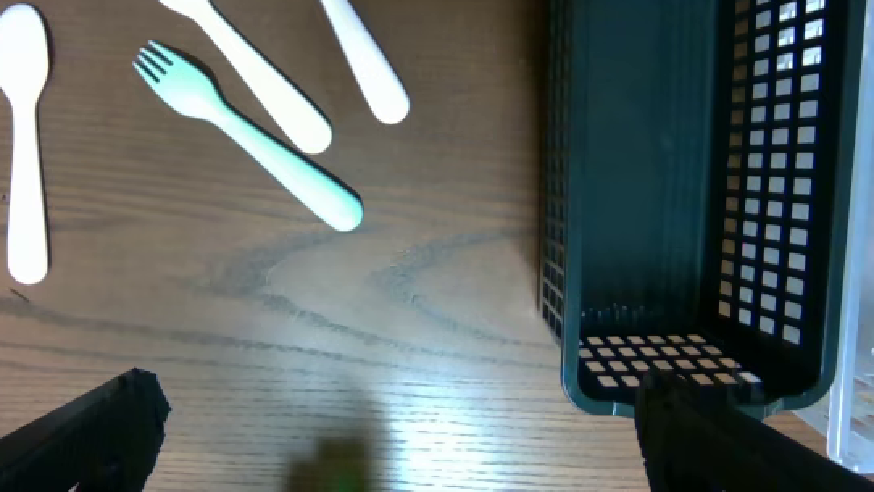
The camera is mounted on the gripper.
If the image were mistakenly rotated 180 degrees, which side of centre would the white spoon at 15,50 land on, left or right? right
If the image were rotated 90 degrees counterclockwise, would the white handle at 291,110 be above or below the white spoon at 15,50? above
